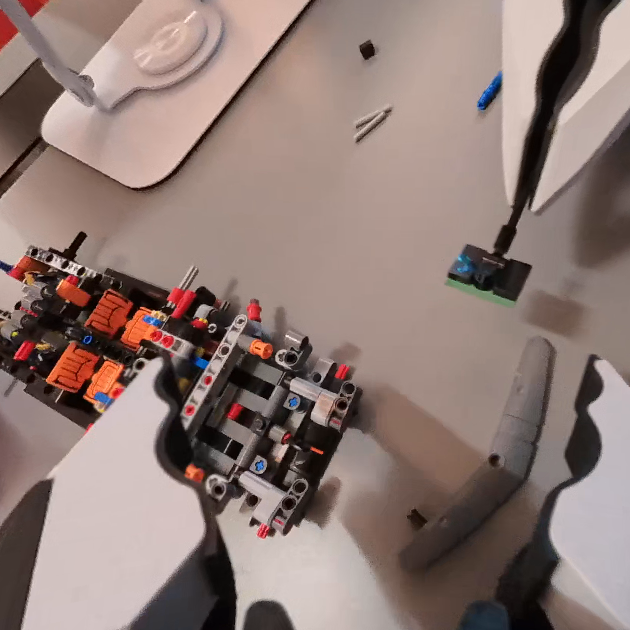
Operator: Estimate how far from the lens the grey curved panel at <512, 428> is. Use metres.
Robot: 0.157 metres
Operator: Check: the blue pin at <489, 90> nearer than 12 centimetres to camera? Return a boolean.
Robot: False
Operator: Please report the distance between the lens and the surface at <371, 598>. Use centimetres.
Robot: 15.5 centimetres
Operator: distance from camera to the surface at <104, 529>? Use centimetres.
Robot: 7.2 centimetres
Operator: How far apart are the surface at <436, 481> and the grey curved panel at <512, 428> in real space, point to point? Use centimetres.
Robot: 4.0 centimetres
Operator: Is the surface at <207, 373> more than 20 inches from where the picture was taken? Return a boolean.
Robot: False
